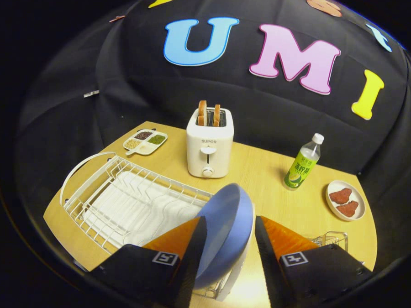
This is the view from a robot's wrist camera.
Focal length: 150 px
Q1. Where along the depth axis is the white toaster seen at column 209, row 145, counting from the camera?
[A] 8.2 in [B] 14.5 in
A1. [B]

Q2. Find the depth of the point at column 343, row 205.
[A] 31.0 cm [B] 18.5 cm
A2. [A]

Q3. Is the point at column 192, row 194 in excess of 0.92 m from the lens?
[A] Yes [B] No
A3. [B]

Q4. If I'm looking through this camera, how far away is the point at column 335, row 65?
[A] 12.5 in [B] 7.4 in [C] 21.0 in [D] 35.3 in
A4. [A]

